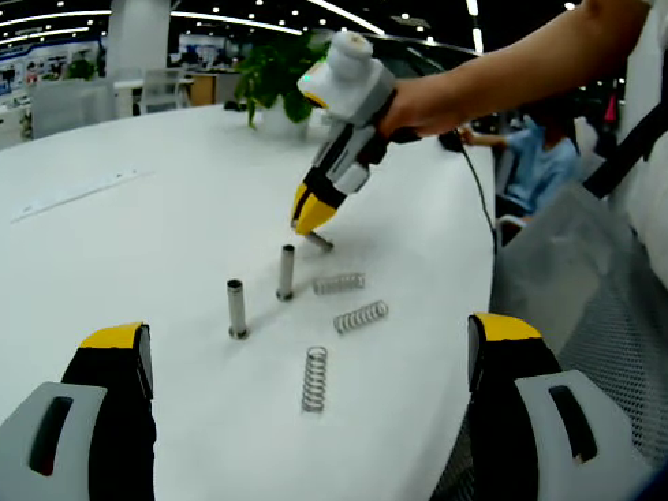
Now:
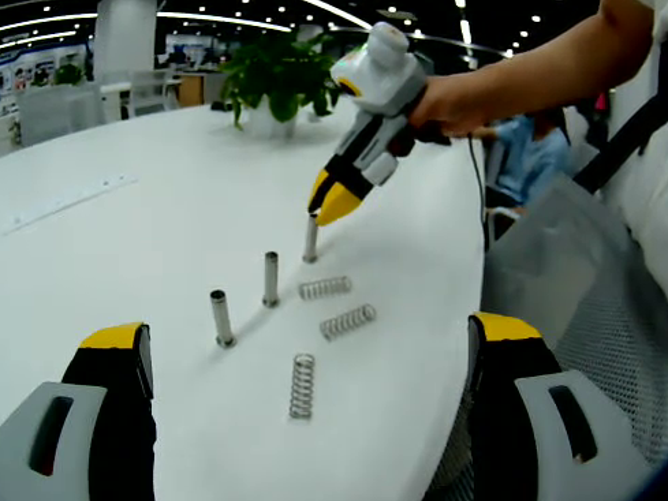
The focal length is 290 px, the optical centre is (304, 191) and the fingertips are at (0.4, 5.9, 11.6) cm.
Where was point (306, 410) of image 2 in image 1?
[318, 403]
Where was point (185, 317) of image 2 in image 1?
[196, 309]
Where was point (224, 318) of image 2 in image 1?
[239, 309]
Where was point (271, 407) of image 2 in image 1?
[282, 401]
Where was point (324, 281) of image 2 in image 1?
[338, 277]
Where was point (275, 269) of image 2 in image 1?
[291, 263]
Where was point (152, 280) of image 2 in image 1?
[163, 273]
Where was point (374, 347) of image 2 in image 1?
[387, 343]
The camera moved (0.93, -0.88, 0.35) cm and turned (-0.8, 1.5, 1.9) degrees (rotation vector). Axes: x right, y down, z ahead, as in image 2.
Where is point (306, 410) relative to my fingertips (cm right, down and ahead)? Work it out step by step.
Match in image 1: (318, 403)
Lens distortion: too large to triangulate
Depth by eye ≈ 16.5 cm
Right of the camera ≈ 0.1 cm
Down from the camera ≈ 15.8 cm
From the fingertips = (right, down, depth) − fingertips = (0.1, 15.8, 16.5) − (0.4, 5.9, 11.6) = (-0.3, 9.9, 4.9) cm
Between the fingers? no
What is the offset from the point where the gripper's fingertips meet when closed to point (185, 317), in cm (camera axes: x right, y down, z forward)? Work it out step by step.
Match in image 1: (196, 309)
Lens distortion: too large to triangulate
Depth by eye ≈ 23.4 cm
Right of the camera ≈ -11.1 cm
Down from the camera ≈ 11.6 cm
From the fingertips = (right, down, depth) − fingertips = (-11.1, 11.6, 23.4) − (0.4, 5.9, 11.6) = (-11.5, 5.7, 11.8) cm
Between the fingers? no
